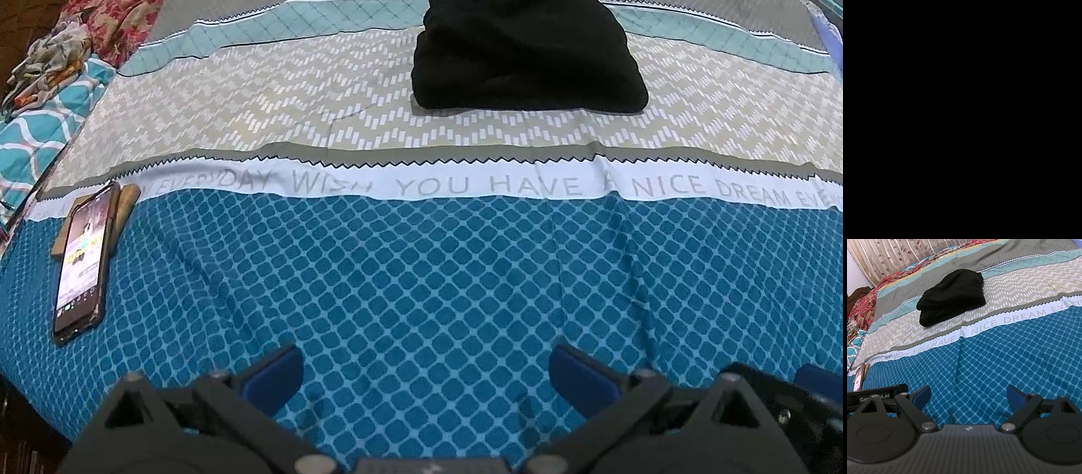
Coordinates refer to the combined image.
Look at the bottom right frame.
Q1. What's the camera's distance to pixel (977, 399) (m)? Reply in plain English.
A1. Measured from the camera, pixel (977, 399) is 0.183 m away.

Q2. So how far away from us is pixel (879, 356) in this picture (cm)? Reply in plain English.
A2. In this image, the depth of pixel (879, 356) is roughly 41.6 cm.

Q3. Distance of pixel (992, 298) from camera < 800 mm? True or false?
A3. true

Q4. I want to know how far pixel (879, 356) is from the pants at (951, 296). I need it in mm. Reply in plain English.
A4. Going straight from pixel (879, 356) to the pants at (951, 296) covers 324 mm.

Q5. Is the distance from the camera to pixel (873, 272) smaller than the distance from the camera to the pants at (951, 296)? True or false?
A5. false

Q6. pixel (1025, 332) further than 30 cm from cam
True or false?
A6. false

